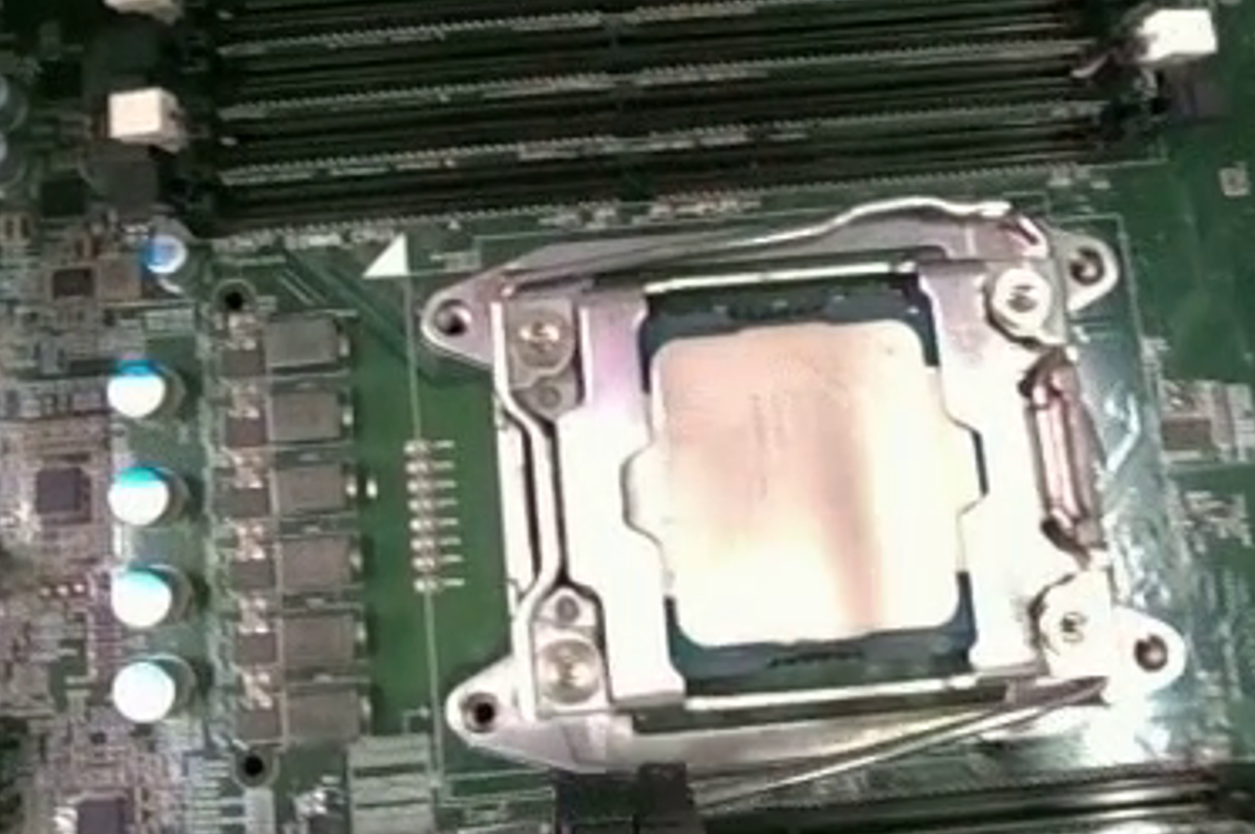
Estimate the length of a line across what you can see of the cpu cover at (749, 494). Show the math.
Real size: about 8.3 cm
Edges: (503, 529), (1089, 446)
Apparent size = sqrt((1089 - 503)^2 + (529 - 446)^2) = 592 px
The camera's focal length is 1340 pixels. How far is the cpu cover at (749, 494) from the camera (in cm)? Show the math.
Distance = focal length * real size / apparent size = 1340 * 8.3 / 592 = 18.8 cm
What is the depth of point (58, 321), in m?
0.197
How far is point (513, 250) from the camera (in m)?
0.199
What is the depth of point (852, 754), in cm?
18.3
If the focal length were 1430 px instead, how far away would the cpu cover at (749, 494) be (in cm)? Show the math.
Distance = focal length * real size / apparent size = 1430 * 8.3 / 592 = 20.0 cm
